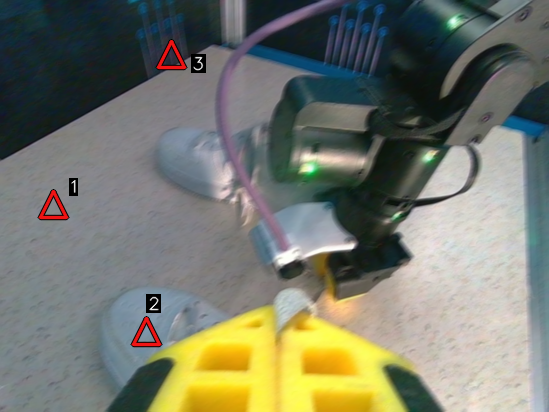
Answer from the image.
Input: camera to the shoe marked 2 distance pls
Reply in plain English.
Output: From the lens, the shoe marked 2 is about 26.6 cm away.
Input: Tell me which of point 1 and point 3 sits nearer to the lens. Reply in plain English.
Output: For point 1 versus point 3, closer to the camera is point 1.
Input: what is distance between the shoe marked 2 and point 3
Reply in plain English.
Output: The 3D distance between the shoe marked 2 and point 3 comes to 62.6 cm.
